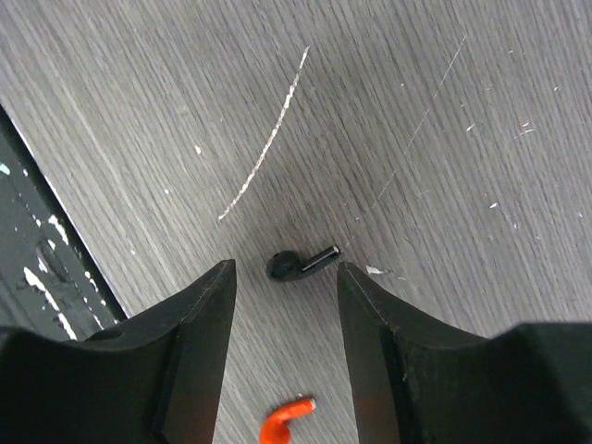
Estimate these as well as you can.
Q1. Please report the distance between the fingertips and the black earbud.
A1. 0.6 centimetres

